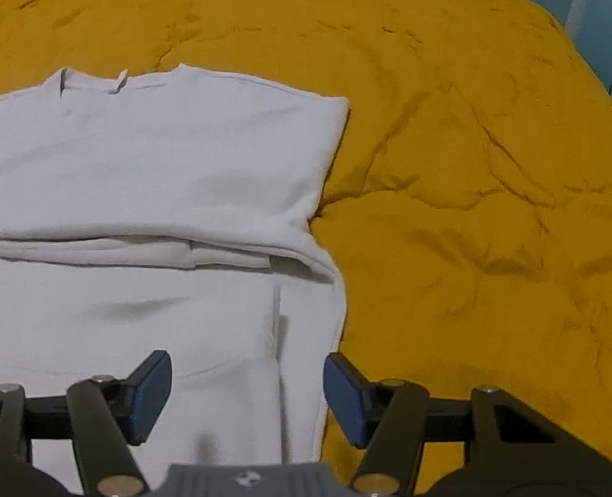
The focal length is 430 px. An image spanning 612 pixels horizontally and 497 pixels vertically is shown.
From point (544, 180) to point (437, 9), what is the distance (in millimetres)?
455

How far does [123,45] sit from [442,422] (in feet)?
2.058

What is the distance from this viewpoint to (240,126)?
15.28 inches

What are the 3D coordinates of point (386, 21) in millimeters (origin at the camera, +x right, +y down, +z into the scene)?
(128, -333, 574)

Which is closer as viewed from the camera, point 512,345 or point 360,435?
point 360,435

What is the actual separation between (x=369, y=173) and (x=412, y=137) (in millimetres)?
70

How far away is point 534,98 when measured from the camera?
0.460 meters

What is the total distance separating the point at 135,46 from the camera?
1.736 ft

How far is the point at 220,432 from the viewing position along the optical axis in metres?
0.193

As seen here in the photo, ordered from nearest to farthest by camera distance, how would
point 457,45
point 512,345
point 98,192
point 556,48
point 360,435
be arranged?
point 360,435 < point 512,345 < point 98,192 < point 457,45 < point 556,48

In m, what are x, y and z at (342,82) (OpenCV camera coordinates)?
(0.041, -0.174, 0.434)

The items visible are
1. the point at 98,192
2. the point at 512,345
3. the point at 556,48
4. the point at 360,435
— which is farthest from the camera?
the point at 556,48

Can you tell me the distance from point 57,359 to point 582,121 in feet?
1.901

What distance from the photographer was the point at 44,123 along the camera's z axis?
406 mm

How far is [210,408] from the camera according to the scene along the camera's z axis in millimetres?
202

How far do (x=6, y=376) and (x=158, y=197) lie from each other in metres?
0.177

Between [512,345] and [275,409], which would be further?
[512,345]

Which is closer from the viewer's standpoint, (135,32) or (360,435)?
(360,435)

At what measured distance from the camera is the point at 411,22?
58.1cm

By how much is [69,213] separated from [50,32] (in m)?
0.532

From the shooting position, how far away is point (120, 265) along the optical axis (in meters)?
0.279

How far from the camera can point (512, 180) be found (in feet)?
1.129

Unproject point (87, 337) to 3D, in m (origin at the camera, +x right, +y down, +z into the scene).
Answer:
(-0.129, 0.053, 0.232)
